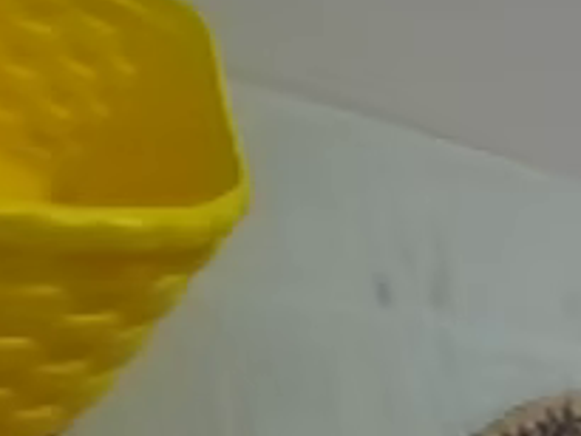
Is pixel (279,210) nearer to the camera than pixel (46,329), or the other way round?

Going with pixel (46,329).

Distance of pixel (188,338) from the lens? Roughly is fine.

That's 470 mm.

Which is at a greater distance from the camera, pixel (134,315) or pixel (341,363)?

It's pixel (341,363).

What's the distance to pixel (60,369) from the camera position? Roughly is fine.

347 mm or so.

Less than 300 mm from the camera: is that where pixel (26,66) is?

no

